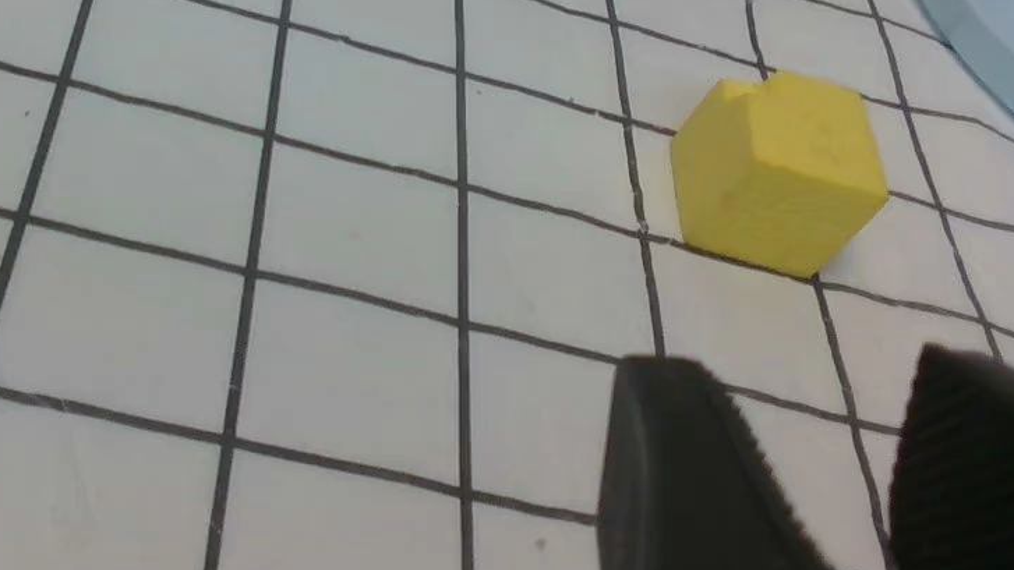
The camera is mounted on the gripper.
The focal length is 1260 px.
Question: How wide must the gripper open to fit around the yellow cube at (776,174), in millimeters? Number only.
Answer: 53

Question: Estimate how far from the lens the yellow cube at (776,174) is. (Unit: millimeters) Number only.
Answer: 288

